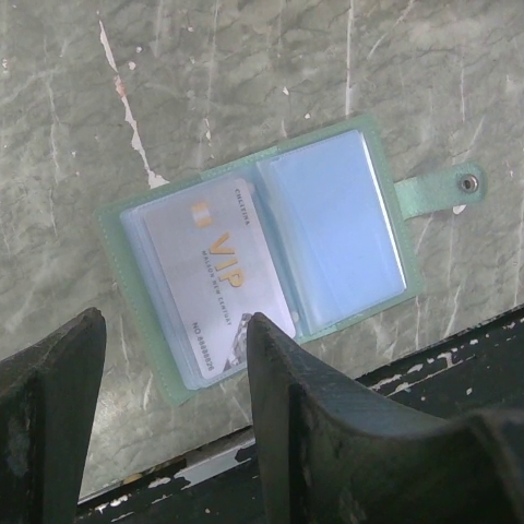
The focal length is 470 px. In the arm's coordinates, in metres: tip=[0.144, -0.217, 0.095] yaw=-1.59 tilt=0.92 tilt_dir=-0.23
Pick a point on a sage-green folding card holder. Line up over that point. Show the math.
Sage-green folding card holder: at (274, 237)
Spot straight below the gripper: (135, 301)
Gap right in the image ≈ 0.068 m
Gap up in the image ≈ 0.033 m
Image right, in the arm's axes = (cos(yaw), sin(yaw)) = (cos(-1.59), sin(-1.59)) = (-0.019, -1.000)
Image up, in the arm's axes = (-sin(yaw), cos(yaw)) = (1.000, -0.019)
Move = gap right × image right + gap up × image up = 0.068 × (-0.019, -1.000) + 0.033 × (1.000, -0.019) = (0.032, -0.069) m
Goal = tip + move = (0.144, -0.217) + (0.032, -0.069) = (0.176, -0.286) m
Distance to move = √(0.032² + (-0.069)²) = 0.076 m
Lined up to begin with (within 0.02 m)? 0.076 ≥ 0.02, so no
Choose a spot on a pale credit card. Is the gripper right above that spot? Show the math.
Pale credit card: at (203, 223)
Spot straight below the gripper: (135, 301)
Gap right in the image ≈ 0.029 m
Gap up in the image ≈ 0.039 m
Image right, in the arm's axes = (cos(yaw), sin(yaw)) = (cos(-1.59), sin(-1.59)) = (-0.019, -1.000)
Image up, in the arm's axes = (-sin(yaw), cos(yaw)) = (1.000, -0.019)
Move = gap right × image right + gap up × image up = 0.029 × (-0.019, -1.000) + 0.039 × (1.000, -0.019) = (0.038, -0.030) m
Goal = tip + move = (0.144, -0.217) + (0.038, -0.030) = (0.182, -0.247) m
Distance to move = √(0.038² + (-0.030)²) = 0.048 m
Lined up (within 0.02 m)? 0.048 ≥ 0.02, so no
